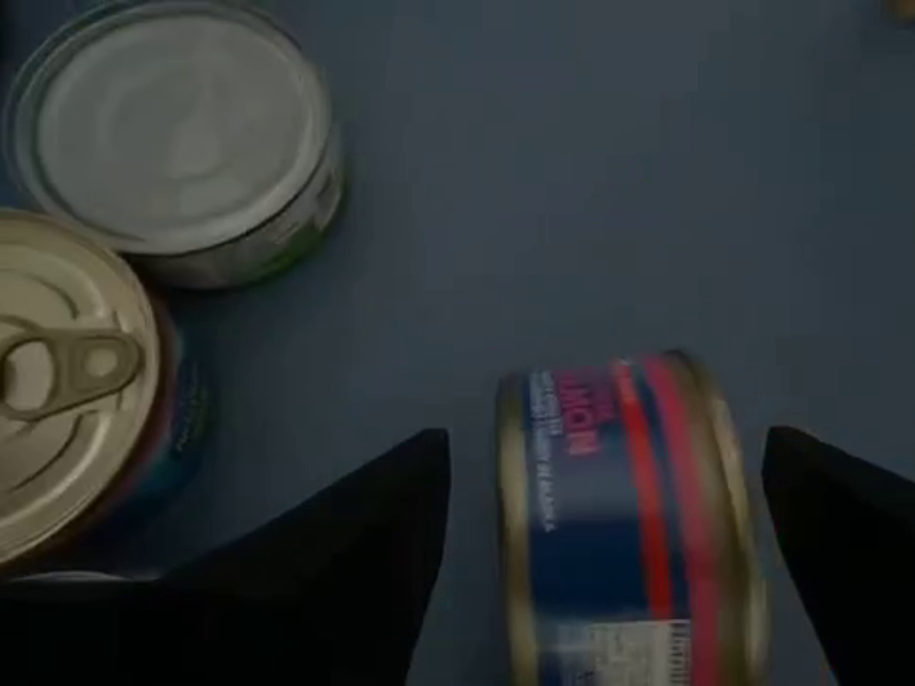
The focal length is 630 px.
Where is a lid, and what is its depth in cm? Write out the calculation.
Pixel: (46, 336)
Endpoints: (47, 220), (47, 538)
Span in the image = 538 − 220 = 318 px
Real span ≈ 7.6 cm
Depth = focal length × real span ÷ span in the image = 630 × 7.6 ÷ 318 = 15.1 cm
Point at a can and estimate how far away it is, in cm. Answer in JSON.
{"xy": [631, 572], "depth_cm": 10.2}
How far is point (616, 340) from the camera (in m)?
0.21
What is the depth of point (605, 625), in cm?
10.2
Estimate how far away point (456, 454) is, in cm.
19.2
